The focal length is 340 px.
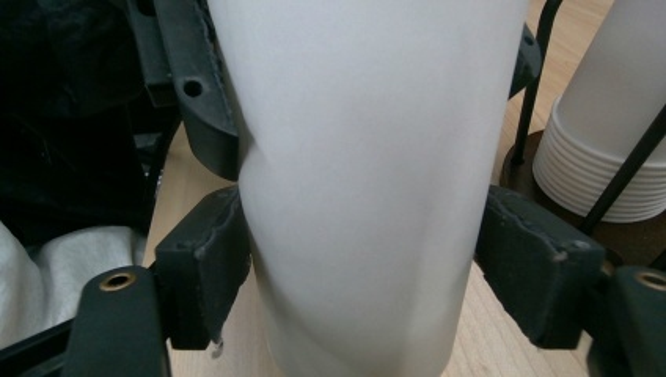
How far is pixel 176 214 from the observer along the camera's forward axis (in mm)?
285

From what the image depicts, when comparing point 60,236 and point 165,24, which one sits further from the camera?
point 60,236

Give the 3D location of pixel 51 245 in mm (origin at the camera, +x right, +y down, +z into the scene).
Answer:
(-237, 48, 286)

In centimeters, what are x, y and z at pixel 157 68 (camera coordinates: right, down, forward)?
(-4.6, -3.2, 9.0)

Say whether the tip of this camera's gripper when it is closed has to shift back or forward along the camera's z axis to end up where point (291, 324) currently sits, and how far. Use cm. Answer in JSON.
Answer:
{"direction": "back", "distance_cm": 2.8}

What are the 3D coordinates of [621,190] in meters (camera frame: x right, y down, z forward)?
(0.144, 0.001, 0.168)

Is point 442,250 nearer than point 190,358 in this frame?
Yes

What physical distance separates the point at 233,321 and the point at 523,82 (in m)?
0.202

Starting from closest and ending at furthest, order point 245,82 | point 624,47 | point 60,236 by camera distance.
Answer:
1. point 245,82
2. point 624,47
3. point 60,236

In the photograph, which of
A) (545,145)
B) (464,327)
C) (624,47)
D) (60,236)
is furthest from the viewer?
(60,236)

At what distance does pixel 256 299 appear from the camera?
0.222 m

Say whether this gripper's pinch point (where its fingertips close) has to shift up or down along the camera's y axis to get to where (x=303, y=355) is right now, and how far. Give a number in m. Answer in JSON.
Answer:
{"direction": "down", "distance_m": 0.035}

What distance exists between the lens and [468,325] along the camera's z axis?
18.8 centimetres

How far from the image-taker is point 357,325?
0.077m

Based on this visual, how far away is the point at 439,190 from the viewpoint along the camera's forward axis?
6.3 cm

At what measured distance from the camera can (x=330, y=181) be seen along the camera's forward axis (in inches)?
2.40

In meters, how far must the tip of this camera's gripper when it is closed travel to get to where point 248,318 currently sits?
0.140

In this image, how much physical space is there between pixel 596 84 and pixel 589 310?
15.3cm

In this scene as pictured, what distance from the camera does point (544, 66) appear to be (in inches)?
13.04

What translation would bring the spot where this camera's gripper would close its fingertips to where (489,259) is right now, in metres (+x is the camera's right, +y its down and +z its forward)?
(0.030, 0.009, -0.028)

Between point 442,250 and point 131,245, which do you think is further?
point 131,245

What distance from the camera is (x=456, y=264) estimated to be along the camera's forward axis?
0.076m

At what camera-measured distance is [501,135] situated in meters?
0.281

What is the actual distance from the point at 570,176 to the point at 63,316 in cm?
32.5

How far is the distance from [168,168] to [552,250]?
33.1 cm

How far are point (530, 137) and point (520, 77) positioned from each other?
18.8cm
